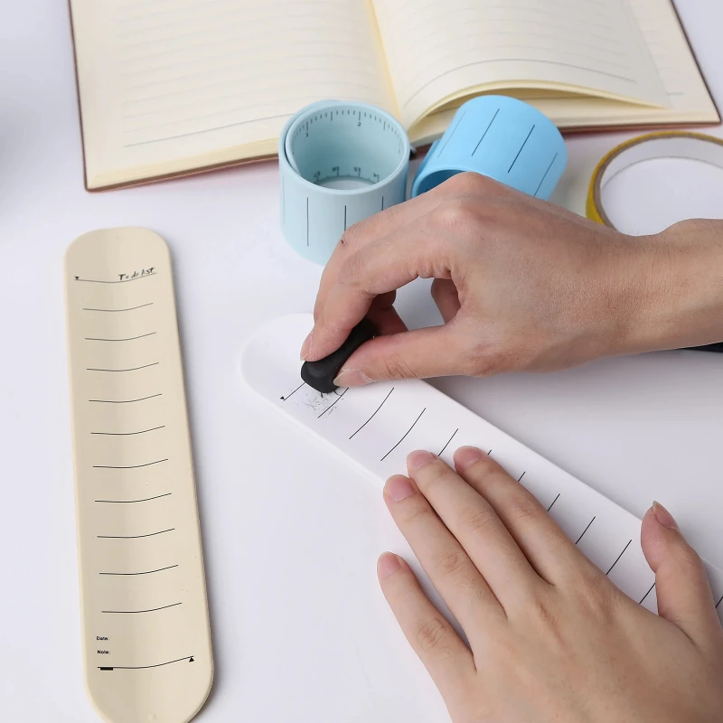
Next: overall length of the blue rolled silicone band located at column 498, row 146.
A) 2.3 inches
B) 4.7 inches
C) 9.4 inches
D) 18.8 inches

A) 2.3 inches

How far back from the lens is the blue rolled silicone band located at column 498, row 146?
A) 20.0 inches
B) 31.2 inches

A) 20.0 inches

